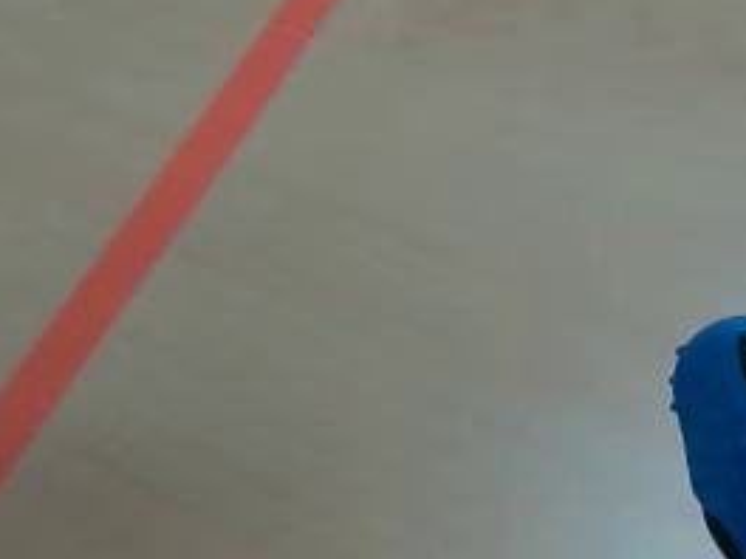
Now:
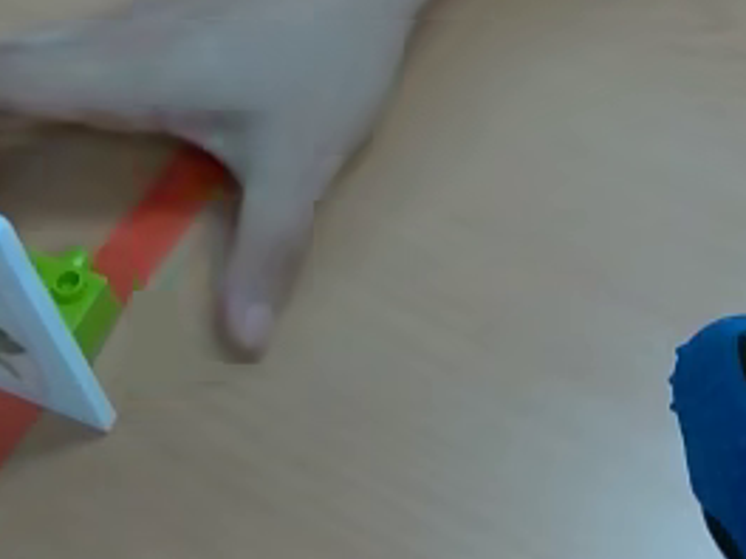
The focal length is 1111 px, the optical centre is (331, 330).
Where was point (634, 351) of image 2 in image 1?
[586, 359]
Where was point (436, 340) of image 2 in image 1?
[394, 360]
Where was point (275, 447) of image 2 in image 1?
[244, 473]
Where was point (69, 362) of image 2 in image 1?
moved
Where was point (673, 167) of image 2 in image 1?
[617, 179]
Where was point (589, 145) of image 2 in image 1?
[534, 162]
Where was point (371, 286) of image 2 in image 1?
[330, 312]
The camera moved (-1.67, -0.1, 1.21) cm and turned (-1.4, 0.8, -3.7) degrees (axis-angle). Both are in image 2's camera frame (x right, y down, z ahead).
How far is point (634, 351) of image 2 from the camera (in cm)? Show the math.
Same point in image 1: (586, 359)
Lens distortion: small
With the camera's turn undone = (586, 359) rotated by (1.4, -0.8, 3.7) degrees = (568, 348)
Disparity in x = 568 - 634 = -66 px
Pixels from centre = 568 - 331 = 237 px
Depth = (focal length * move right - pixels from centre * move ahead) / disparity = (1111 * (-1.67) - 237 * 1.21) / (-66) = (-1855.37 - 286.77) / (-66) = -2142.14 / (-66) = 32.5 cm
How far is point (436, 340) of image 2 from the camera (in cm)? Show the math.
Same point in image 1: (394, 360)
Lens distortion: small
With the camera's turn undone = (394, 360) rotated by (1.4, -0.8, 3.7) degrees = (377, 336)
Disparity in x = 377 - 436 = -59 px
Pixels from centre = 377 - 331 = 46 px
Depth = (focal length * move right - pixels from centre * move ahead) / disparity = (1111 * (-1.67) - 46 * 1.21) / (-59) = (-1855.37 - 55.66) / (-59) = -1911.03 / (-59) = 32.4 cm
